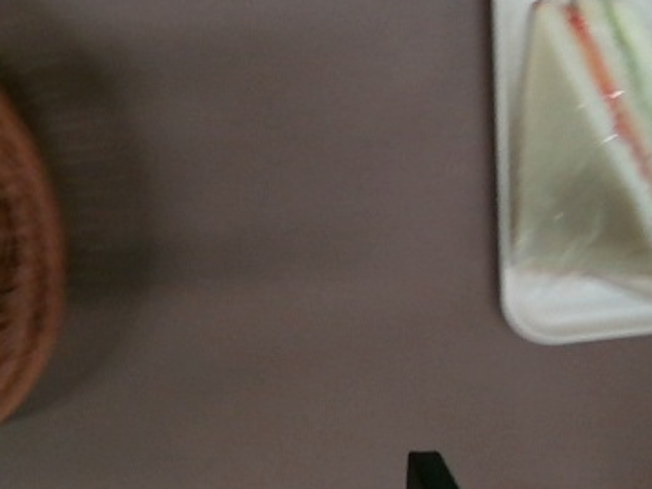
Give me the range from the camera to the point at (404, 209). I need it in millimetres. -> About 400 mm
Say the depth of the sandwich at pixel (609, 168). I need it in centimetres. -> About 36.3 cm
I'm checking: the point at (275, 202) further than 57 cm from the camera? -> No
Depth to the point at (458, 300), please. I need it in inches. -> About 16.7 in
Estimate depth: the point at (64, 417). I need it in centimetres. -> About 44.8 cm
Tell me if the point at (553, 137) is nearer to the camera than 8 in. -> No
